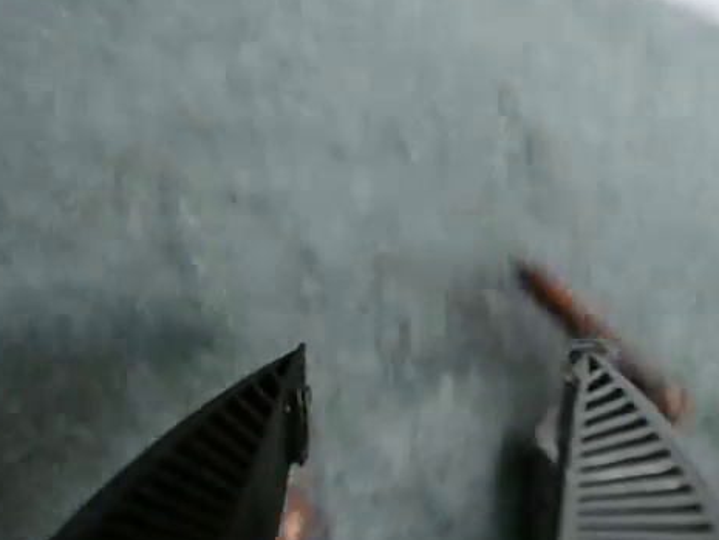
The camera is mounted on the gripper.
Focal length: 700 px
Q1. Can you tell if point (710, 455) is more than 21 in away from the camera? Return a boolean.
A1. false

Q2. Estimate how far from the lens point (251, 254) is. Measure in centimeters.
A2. Maybe 22.6 cm.

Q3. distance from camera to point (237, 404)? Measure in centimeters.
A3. 11.3 cm.

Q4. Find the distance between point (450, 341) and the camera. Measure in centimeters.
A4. 23.2 cm, roughly.

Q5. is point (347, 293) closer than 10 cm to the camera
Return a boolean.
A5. false

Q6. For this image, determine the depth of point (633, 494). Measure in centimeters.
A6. Maybe 8.7 cm.

